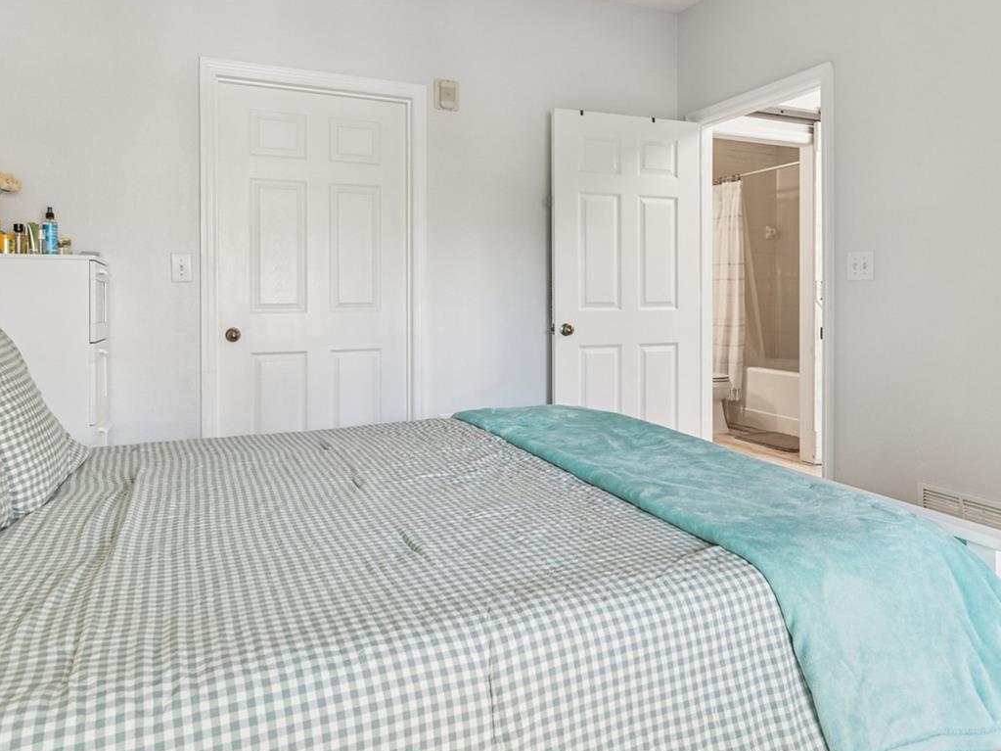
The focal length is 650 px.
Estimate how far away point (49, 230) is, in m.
2.421
